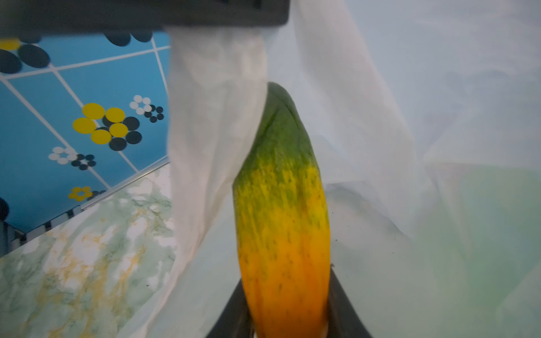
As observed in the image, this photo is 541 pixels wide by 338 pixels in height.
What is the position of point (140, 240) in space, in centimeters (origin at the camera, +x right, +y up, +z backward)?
(-21.7, -10.8, -28.2)

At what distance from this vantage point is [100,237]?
0.28 m

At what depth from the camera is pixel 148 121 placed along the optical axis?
0.41 metres

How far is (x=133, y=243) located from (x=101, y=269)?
0.04 metres

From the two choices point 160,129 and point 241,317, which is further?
point 160,129

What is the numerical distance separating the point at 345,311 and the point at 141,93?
475mm

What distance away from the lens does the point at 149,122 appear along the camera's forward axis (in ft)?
1.35

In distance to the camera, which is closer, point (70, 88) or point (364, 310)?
point (364, 310)

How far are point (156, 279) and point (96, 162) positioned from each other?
0.28 meters

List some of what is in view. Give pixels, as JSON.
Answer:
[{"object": "thin white plastic bag", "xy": [210, 117]}, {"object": "long fruit", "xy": [282, 218]}]

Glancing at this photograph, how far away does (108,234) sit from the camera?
0.949 feet

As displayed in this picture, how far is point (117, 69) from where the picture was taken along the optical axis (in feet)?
1.10

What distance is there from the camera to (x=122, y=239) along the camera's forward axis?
0.28 metres

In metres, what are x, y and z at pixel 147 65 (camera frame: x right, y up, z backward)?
(-0.268, 0.179, -0.366)

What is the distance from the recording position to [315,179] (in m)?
0.07

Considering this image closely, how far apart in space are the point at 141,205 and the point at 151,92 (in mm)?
218

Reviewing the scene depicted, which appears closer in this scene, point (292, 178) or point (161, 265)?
point (292, 178)

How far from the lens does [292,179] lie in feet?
0.22
